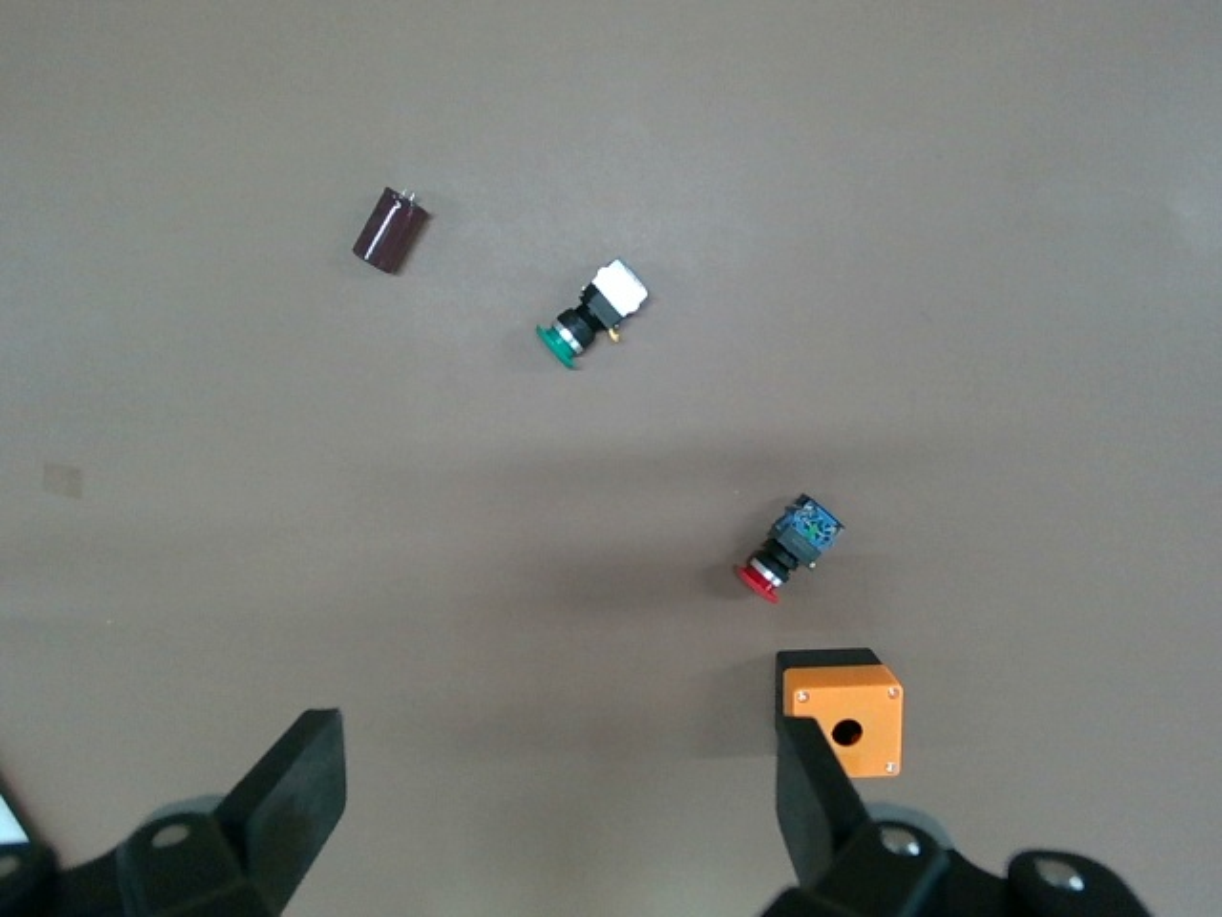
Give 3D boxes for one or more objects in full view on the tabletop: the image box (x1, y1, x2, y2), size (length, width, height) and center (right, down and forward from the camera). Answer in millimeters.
brown cylindrical capacitor: [353, 187, 430, 273], [52, 31, 25], [-151, -157, 513] mm

